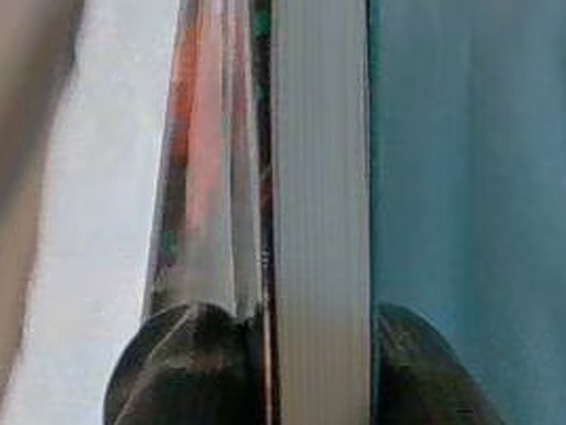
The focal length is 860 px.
| the surface at (271, 1) z distance from camera | 2.9 inches |
| the surface at (427, 347) z distance from camera | 3.2 inches |
| the surface at (341, 237) z distance from camera | 2.8 inches |
